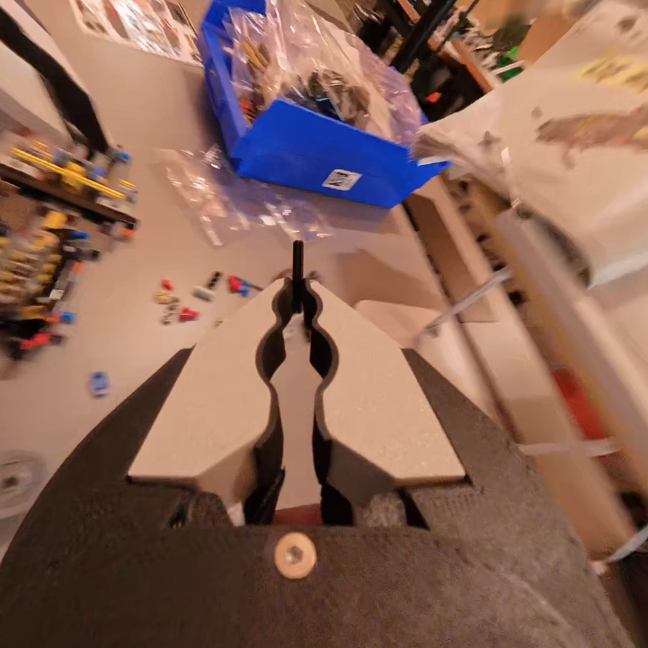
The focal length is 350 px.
- please estimate depth for the black rod at (297, 266)
A: 13.9 centimeters
B: 24.4 centimeters
- A
- please estimate depth for the point at (128, 82)
A: 35.5 centimeters
B: 55.5 centimeters
C: 86.7 centimeters
- A
- Compute the norm of the vector from the point at (235, 294) to the black rod at (297, 266).
A: 18.2 centimeters
B: 11.4 centimeters
- A
